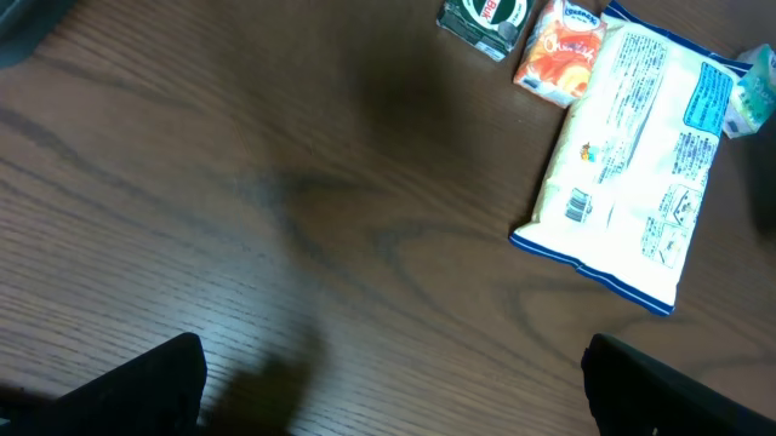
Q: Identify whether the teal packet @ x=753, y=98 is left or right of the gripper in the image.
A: right
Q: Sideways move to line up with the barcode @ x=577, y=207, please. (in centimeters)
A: right: 14 cm
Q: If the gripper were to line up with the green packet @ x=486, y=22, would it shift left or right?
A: right
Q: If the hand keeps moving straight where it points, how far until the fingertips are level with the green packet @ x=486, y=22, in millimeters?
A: about 255 mm
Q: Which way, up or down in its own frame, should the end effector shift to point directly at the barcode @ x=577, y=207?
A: down
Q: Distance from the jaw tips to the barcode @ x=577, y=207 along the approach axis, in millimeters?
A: about 198 mm
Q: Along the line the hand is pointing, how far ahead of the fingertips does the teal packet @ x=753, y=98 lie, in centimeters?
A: about 29 cm
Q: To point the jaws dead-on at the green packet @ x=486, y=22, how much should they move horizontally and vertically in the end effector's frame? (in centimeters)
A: right: 7 cm and up: 8 cm
